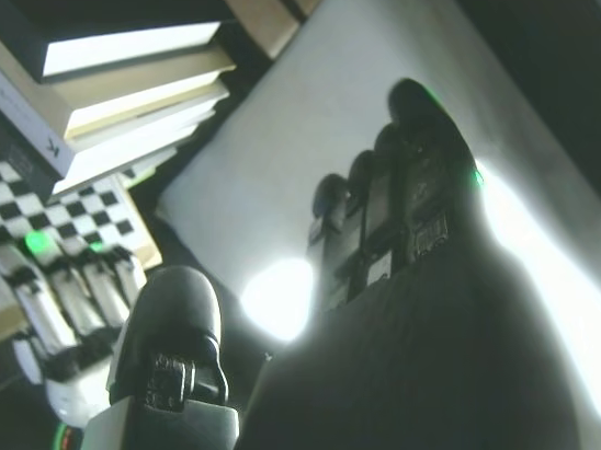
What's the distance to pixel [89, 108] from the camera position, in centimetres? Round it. 23 centimetres from the camera.
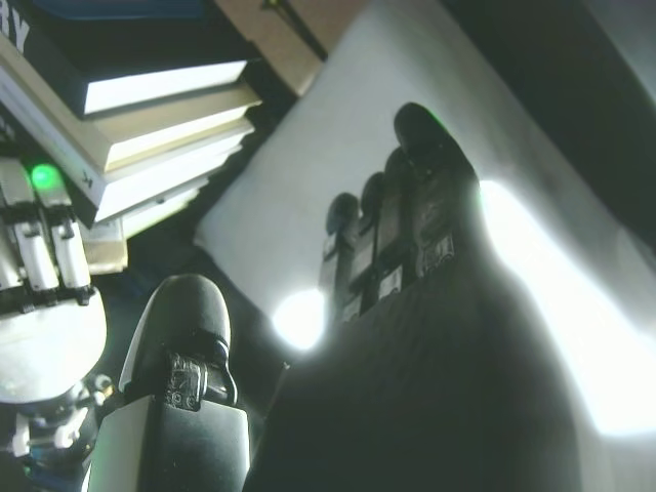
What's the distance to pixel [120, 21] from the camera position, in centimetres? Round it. 21 centimetres from the camera.
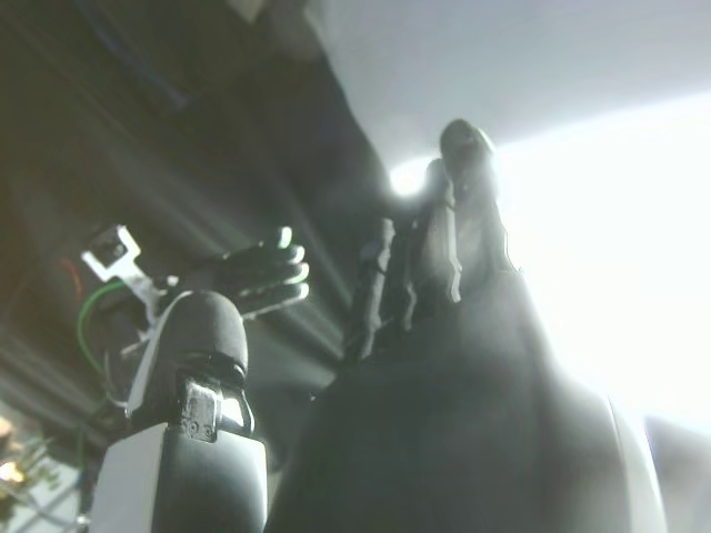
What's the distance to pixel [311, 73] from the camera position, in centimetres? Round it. 47 centimetres from the camera.
